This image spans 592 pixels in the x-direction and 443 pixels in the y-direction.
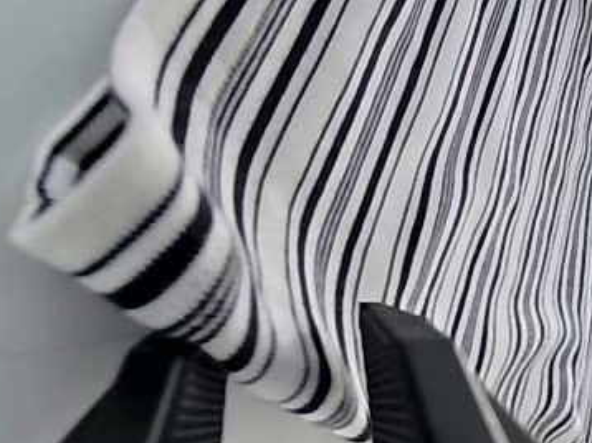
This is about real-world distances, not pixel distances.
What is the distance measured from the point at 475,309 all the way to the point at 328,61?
0.311ft

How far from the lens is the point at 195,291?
7.6 centimetres

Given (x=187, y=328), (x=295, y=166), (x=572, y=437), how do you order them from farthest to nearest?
(x=572, y=437)
(x=295, y=166)
(x=187, y=328)

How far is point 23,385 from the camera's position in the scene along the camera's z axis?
82 millimetres

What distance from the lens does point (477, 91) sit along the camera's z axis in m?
0.18

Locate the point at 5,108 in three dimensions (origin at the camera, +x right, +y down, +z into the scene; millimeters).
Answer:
(-48, -18, 86)

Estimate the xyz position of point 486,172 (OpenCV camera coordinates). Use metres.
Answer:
(0.069, -0.017, 0.180)

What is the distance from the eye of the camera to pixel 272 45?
0.361 ft

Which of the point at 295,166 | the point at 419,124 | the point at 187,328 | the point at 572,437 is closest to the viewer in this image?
the point at 187,328

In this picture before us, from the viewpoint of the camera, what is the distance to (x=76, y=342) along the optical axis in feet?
0.28

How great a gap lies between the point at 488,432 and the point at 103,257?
0.06 metres

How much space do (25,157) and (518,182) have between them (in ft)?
0.57

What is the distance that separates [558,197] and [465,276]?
9.4 centimetres

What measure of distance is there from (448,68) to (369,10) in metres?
0.04

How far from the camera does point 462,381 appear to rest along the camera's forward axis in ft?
0.22

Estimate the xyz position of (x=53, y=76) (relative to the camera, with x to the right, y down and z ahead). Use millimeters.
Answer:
(-42, -25, 90)

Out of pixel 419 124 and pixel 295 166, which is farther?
pixel 419 124

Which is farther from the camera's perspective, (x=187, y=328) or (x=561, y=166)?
(x=561, y=166)

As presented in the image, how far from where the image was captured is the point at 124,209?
0.245 ft

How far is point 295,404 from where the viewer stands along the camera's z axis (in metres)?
0.09

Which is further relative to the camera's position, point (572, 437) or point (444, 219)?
point (572, 437)

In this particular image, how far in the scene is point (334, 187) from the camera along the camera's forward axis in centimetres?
12.0

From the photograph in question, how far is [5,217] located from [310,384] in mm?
59
